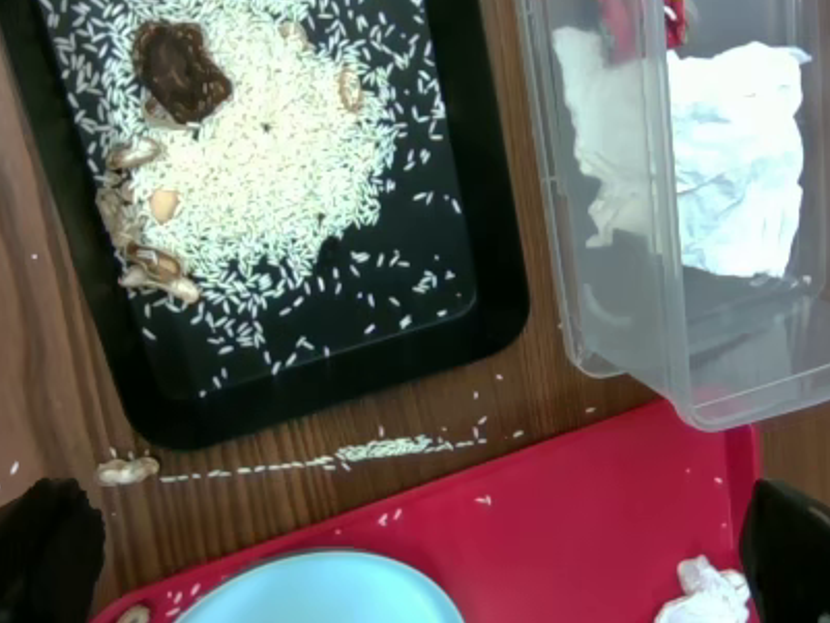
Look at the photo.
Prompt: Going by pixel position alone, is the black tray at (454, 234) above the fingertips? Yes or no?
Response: Yes.

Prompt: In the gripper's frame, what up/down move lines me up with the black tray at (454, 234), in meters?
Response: The gripper should go 0.062 meters down.

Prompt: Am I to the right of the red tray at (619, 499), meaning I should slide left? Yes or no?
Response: No

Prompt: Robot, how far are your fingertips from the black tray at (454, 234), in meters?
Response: Something like 0.260 meters.

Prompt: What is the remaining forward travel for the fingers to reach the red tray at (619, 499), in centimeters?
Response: Close to 24.0 centimeters.

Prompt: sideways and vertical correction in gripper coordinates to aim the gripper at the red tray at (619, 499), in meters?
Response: You'd move 0.122 meters right and 0.233 meters down.

